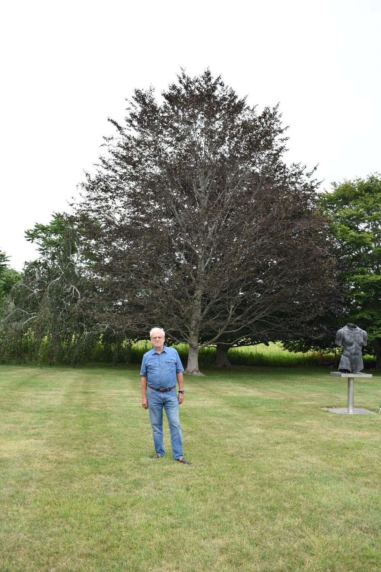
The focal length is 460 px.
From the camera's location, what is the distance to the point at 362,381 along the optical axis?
1898 cm

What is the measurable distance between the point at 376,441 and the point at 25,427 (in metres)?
5.65

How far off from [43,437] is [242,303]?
15452 millimetres

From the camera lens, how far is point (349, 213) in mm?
26297

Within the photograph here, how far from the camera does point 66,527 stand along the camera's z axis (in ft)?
12.3

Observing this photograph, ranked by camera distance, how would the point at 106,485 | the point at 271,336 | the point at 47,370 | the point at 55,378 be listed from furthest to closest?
the point at 271,336
the point at 47,370
the point at 55,378
the point at 106,485

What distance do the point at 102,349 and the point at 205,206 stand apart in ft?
32.2

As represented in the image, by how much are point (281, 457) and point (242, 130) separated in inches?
654

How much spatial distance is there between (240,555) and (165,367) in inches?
114

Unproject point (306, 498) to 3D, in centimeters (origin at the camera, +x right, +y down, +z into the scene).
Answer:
(114, 208, 454)

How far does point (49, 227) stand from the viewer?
31594 millimetres

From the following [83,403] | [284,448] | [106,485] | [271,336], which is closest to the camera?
[106,485]

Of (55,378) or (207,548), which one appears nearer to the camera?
(207,548)

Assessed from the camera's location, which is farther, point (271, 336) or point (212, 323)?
point (271, 336)

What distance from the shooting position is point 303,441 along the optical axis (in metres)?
7.09

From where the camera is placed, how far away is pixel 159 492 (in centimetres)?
465

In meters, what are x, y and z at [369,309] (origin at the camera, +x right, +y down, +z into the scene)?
(9.76, 1.30, 25.22)

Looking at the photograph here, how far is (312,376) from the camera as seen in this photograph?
864 inches

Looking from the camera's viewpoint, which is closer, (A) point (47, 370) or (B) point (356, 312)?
(A) point (47, 370)

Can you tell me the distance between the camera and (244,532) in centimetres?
372

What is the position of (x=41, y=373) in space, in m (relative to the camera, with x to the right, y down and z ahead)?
(-5.70, 3.36, 17.66)

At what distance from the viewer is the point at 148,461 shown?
5793 mm

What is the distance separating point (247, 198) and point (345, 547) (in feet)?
50.1
